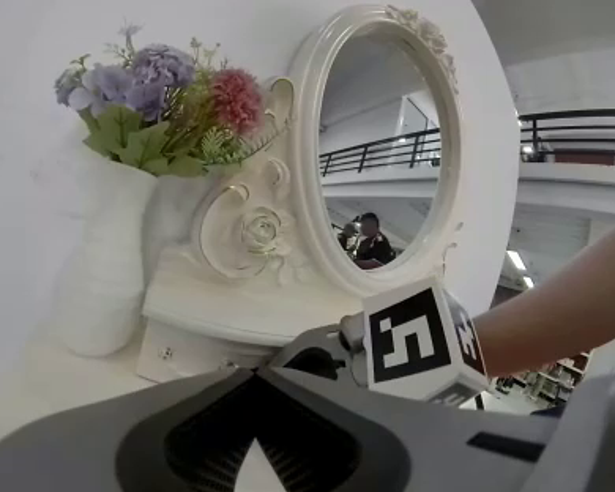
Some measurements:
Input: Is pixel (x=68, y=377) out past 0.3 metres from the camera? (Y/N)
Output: N
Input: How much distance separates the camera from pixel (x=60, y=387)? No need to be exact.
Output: 0.12 metres
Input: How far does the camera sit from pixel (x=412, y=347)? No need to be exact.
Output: 0.14 metres
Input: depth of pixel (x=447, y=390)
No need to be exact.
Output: 0.12 metres
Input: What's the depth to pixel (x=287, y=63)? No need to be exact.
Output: 0.36 metres
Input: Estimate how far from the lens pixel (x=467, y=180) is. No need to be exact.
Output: 0.65 metres
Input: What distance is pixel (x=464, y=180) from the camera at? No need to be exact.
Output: 0.64 metres
